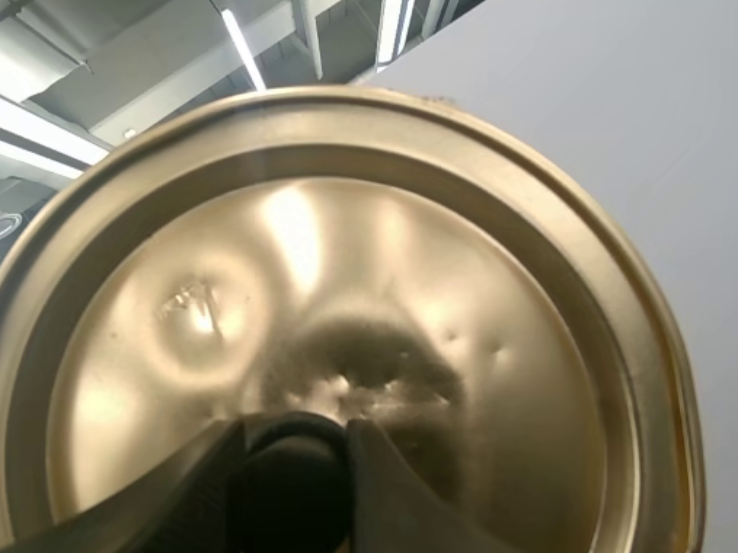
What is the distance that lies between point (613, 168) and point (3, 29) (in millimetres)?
2149

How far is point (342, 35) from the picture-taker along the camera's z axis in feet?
13.078

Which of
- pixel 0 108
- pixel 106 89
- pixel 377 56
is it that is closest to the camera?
pixel 0 108

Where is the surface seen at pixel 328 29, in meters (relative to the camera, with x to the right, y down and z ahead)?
(-0.279, -1.679, 3.905)

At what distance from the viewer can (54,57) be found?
2.137 meters

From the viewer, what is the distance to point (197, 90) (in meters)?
3.444

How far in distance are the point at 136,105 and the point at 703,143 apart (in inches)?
130.06

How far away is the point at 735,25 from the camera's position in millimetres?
429

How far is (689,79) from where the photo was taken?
16.73 inches

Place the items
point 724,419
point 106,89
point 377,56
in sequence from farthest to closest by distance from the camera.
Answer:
point 377,56 → point 106,89 → point 724,419

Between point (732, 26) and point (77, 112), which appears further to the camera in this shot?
point (77, 112)

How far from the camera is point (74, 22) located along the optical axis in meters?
2.046

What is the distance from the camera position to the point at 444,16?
416.5 centimetres

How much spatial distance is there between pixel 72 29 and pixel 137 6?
25.7cm

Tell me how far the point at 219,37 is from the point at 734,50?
119.61 inches

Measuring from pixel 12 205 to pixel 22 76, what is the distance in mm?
1483

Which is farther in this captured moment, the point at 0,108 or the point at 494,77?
the point at 0,108

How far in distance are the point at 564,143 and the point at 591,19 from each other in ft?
0.348

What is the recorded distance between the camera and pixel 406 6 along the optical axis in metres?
3.193

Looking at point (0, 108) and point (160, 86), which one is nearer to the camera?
point (0, 108)

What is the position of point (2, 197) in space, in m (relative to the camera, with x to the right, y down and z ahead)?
(-2.102, -0.454, 3.192)

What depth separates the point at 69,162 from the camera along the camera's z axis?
2.678m

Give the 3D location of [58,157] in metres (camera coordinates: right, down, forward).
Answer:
(-1.428, -0.546, 2.583)
